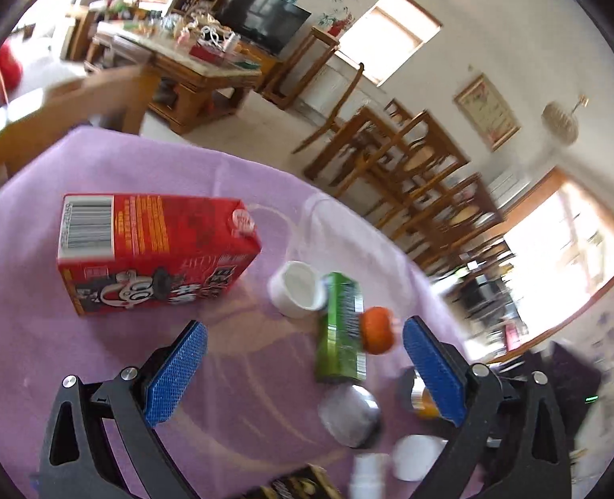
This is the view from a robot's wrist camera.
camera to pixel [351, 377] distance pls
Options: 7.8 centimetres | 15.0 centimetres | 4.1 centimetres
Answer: 15.0 centimetres
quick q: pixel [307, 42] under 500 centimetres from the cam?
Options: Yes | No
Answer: Yes
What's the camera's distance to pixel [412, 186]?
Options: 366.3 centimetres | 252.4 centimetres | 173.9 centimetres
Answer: 173.9 centimetres
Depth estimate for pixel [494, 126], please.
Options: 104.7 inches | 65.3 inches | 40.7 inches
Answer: 104.7 inches
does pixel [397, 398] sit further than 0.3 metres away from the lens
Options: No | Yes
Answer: No
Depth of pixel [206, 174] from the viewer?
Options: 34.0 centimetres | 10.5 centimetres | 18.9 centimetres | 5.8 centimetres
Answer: 18.9 centimetres
